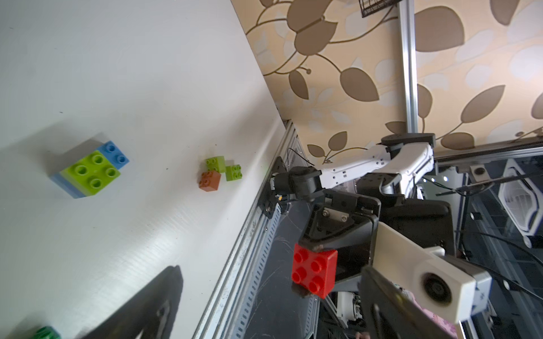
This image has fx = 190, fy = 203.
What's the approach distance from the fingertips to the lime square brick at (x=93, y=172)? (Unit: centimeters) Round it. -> about 10 centimeters
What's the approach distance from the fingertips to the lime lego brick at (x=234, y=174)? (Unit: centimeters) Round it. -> about 30 centimeters
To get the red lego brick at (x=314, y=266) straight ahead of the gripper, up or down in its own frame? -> down
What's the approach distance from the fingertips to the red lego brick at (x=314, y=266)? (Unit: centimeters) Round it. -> about 4 centimeters
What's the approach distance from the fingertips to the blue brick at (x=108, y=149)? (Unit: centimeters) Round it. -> about 15 centimeters
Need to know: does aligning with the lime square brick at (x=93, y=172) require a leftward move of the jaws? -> yes
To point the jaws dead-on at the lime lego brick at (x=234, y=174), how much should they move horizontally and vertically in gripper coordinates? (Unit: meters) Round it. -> 0.08 meters left, 0.11 meters down
